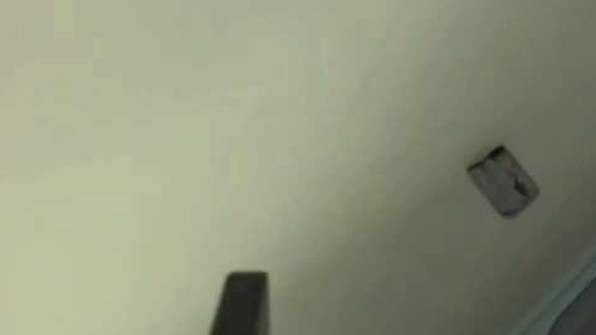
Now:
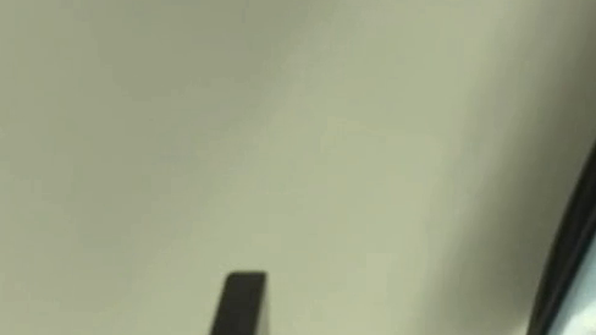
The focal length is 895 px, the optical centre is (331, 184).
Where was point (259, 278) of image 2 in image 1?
on the gripper
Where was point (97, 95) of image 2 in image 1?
out of view
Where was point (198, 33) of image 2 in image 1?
out of view
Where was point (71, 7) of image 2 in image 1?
out of view
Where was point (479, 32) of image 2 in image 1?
out of view
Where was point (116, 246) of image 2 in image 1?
out of view
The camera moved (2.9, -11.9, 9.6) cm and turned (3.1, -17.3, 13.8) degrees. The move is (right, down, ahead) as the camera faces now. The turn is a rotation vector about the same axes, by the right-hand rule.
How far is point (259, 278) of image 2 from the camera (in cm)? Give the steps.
Match in image 1: it moves with the camera, so can't triangulate
Estimated depth ≈ 15.0 cm
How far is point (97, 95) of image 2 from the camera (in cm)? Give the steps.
Match in image 1: out of view, so can't triangulate
Estimated depth ≈ 22.7 cm
